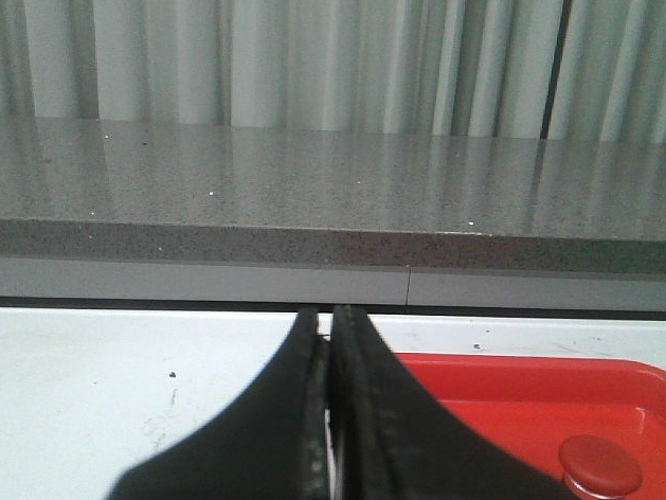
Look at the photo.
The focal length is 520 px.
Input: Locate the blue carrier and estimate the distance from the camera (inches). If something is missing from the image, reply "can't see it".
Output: can't see it
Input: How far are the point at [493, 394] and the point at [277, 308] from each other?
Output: Straight line: 9.4 inches.
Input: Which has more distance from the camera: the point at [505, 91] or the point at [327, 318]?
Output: the point at [505, 91]
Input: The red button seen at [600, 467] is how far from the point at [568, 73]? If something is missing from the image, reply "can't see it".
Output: It's about 36.4 inches.
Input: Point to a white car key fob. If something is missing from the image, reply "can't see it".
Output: can't see it
